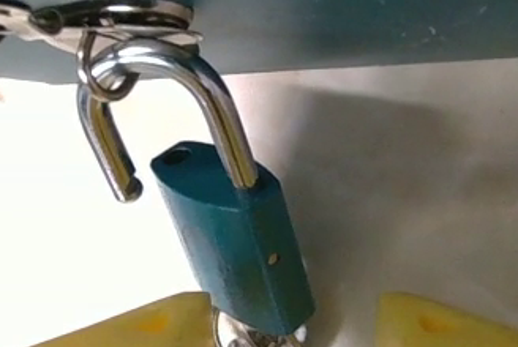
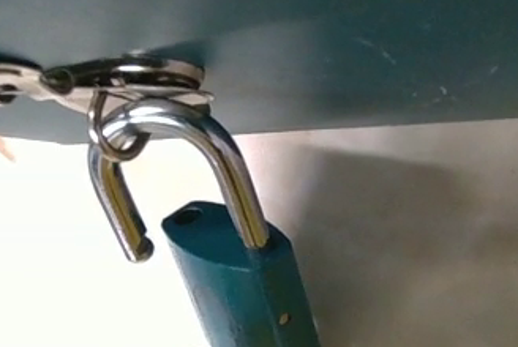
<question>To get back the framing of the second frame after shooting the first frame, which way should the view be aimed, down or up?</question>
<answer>Up.</answer>
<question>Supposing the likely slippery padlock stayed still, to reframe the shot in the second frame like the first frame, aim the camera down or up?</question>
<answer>Down.</answer>
